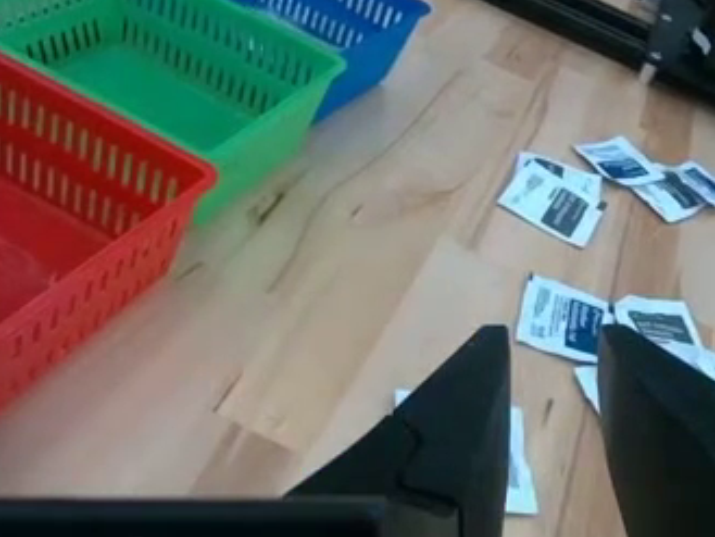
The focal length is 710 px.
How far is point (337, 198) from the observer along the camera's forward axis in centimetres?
37.7

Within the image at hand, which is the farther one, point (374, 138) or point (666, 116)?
point (666, 116)

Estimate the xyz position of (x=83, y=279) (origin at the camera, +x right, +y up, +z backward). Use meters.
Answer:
(-0.084, -0.003, -0.242)

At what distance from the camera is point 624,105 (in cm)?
52.6

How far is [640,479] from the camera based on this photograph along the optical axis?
3.17 inches

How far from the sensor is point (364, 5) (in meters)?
0.456

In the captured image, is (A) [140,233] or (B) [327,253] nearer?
(A) [140,233]

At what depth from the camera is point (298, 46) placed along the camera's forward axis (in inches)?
14.48

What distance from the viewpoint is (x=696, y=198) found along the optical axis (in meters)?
0.451

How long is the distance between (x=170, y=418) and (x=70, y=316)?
0.164 ft

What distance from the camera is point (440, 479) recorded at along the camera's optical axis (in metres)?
0.061

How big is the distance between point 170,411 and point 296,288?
8.0 cm

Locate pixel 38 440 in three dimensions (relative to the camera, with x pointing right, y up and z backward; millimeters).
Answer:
(-104, -57, -259)

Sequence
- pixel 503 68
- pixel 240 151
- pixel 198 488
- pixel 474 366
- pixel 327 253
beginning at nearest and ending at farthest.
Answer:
pixel 474 366 < pixel 198 488 < pixel 240 151 < pixel 327 253 < pixel 503 68

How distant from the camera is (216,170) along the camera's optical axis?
11.37 inches

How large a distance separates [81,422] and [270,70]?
0.668 ft

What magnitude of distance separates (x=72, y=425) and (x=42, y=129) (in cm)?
12.5

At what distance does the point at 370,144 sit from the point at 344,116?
0.029 meters

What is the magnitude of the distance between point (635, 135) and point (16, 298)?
1.327 feet

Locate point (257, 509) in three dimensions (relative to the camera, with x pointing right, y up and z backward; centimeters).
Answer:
(-0.5, -1.2, -3.7)

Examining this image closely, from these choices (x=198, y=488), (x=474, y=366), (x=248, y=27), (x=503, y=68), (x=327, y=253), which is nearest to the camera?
(x=474, y=366)

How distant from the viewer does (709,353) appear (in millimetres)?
339
